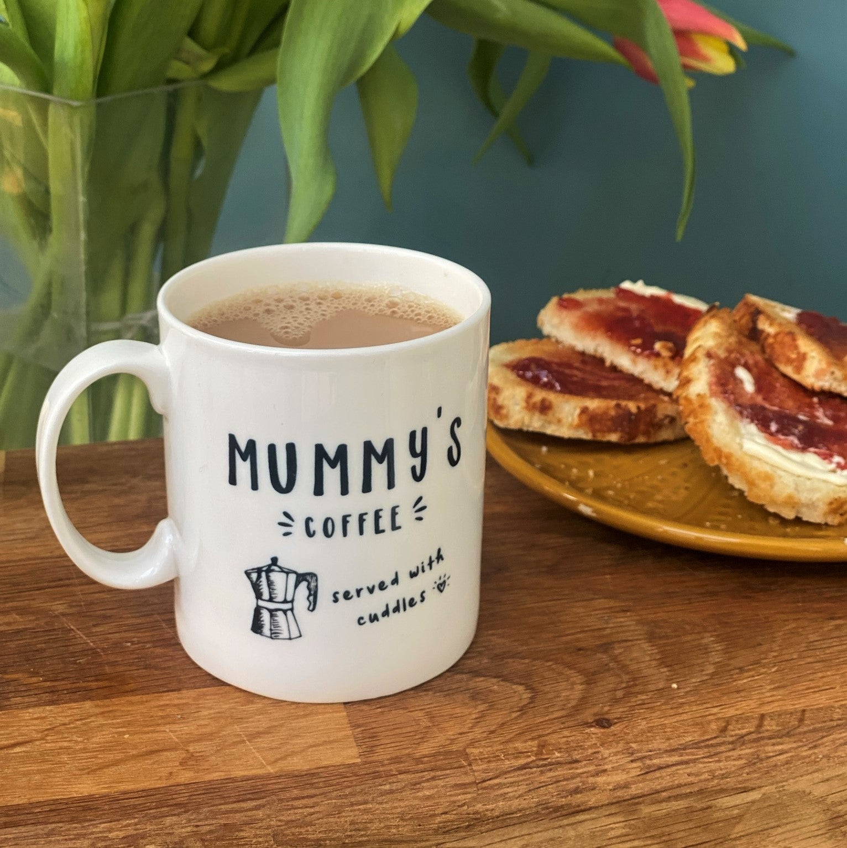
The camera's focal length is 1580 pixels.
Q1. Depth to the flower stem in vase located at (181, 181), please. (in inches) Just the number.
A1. 21.0

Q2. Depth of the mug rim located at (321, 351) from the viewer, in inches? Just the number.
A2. 14.4

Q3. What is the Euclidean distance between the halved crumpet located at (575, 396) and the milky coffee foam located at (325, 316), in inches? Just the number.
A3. 5.7

